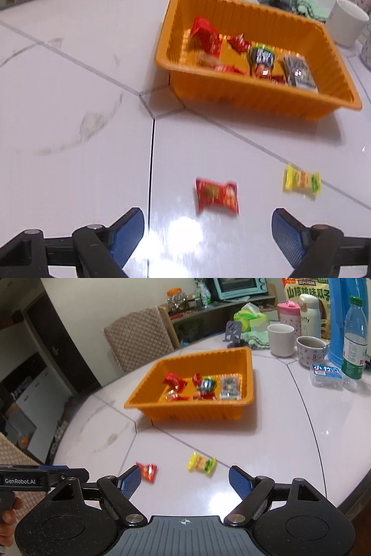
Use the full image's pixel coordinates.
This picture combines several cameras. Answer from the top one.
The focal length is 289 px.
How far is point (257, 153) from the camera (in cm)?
35.2
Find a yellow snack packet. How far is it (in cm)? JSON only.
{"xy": [300, 181], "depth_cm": 32.4}
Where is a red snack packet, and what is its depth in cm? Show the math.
Pixel: (218, 196)
Opposite edges: (196, 194), (237, 197)
Size in the image = √((237 − 196)² + (197 − 194)²) = 41 px
Physical size ≈ 4.2 cm
Depth = focal length × physical size ÷ size in the image = 289 × 4.2 ÷ 41 = 29.6 cm
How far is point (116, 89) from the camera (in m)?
0.360
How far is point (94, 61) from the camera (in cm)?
38.2
